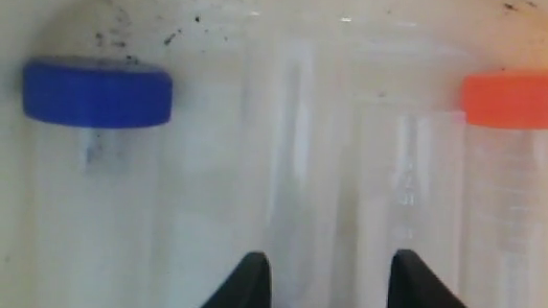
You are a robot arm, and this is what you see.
Suppose the picture is rotated 270 degrees counterclockwise. Is the blue cap located at 68,91 then in the bottom or top half? top
Would the blue cap located at 68,91 have to shift left in the image to move horizontally toward the orange-red cap located at 505,100? no
